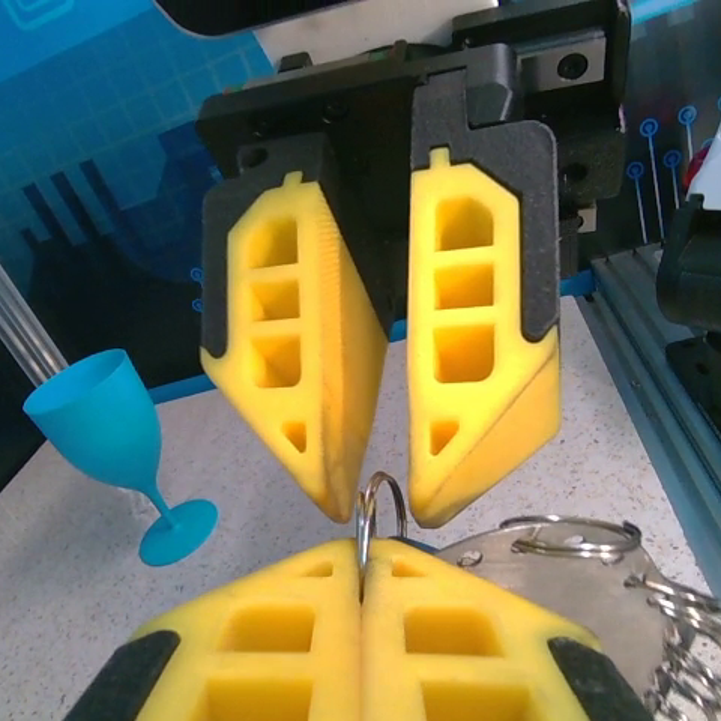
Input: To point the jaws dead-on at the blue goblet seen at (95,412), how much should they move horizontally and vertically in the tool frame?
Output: Left 7.5 inches, down 5.8 inches.
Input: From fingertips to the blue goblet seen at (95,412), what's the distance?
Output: 14.5 inches.
